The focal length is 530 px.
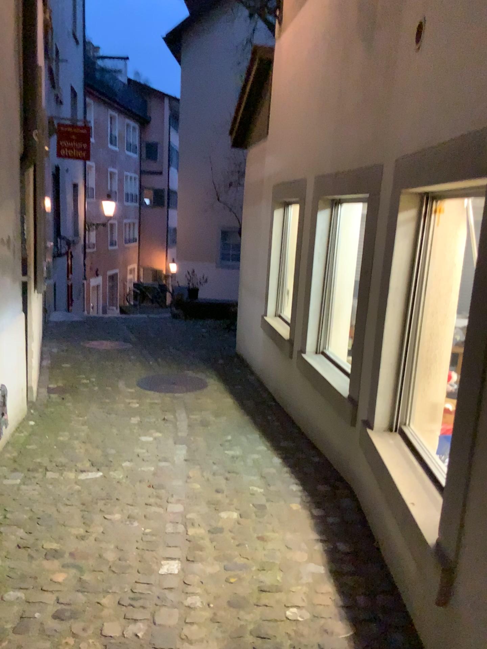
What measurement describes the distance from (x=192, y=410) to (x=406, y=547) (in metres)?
2.53

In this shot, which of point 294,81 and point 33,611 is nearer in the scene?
point 33,611

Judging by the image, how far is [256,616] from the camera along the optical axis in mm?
1905

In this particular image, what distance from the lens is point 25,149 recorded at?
3.78m

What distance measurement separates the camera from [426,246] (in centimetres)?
251

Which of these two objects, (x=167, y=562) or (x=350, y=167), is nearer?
(x=167, y=562)

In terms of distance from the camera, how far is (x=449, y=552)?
5.28 feet

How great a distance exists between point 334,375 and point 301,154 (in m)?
1.85

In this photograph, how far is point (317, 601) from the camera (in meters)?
2.00

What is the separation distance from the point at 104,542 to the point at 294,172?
3202 millimetres

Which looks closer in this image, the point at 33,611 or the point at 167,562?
the point at 33,611

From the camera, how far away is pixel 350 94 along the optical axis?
3162 mm

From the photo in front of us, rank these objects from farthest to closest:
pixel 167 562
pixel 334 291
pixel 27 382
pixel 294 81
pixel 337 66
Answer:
pixel 294 81, pixel 27 382, pixel 334 291, pixel 337 66, pixel 167 562

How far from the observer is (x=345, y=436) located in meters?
3.11

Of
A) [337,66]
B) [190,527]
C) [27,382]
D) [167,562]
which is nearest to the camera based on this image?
[167,562]

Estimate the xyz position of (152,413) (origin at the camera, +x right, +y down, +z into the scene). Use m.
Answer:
(-0.71, 0.75, 4.19)

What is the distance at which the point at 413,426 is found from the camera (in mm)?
2422

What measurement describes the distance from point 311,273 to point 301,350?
60cm

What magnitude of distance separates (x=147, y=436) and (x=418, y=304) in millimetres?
2090

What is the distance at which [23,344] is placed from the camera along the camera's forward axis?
393 cm

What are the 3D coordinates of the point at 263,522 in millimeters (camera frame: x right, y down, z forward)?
(102, 987, 2564)

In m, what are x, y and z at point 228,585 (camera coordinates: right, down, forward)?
(-0.06, 1.05, 2.08)

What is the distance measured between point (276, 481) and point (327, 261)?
1674 mm
